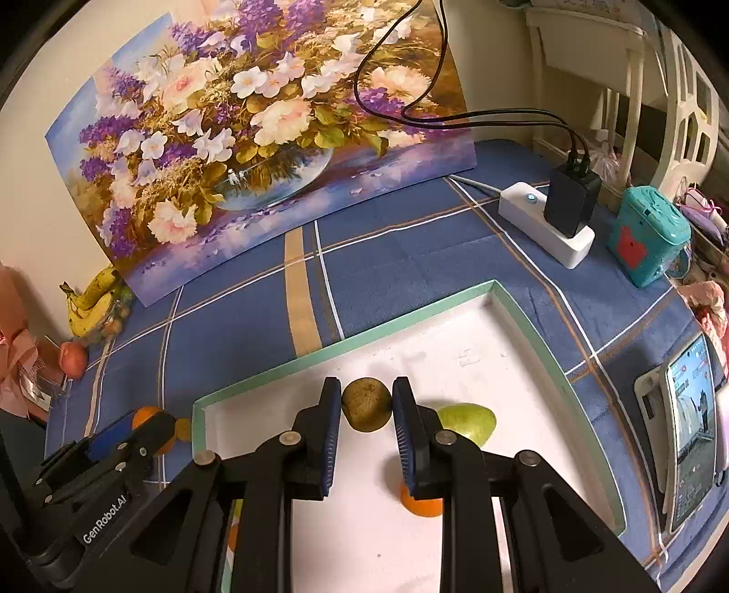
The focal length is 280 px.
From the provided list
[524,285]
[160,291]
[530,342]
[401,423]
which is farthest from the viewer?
[160,291]

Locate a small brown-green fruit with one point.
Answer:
(367, 404)

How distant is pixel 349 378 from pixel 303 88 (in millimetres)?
323

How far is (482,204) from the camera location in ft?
0.995

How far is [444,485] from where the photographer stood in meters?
0.062

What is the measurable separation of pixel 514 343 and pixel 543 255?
11.5cm

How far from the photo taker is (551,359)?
0.162 m

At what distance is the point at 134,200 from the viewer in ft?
0.887

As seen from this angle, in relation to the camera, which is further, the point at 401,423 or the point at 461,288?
the point at 461,288

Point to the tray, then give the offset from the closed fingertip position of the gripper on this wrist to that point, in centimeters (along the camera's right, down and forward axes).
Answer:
(456,301), offset (7.3, -4.6, 8.6)

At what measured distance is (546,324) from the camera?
20.1 centimetres

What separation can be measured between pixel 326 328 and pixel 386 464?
0.425 feet

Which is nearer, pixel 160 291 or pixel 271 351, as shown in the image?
pixel 271 351

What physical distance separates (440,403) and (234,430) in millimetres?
182

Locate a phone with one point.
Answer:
[693, 429]

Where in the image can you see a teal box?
(649, 235)

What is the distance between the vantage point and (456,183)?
0.337 meters

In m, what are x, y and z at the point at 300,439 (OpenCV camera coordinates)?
(-0.018, 0.037, 0.075)

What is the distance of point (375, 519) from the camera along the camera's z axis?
157mm

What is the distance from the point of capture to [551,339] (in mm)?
194

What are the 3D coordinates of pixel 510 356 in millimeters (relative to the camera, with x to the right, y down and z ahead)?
(117, 34, 199)
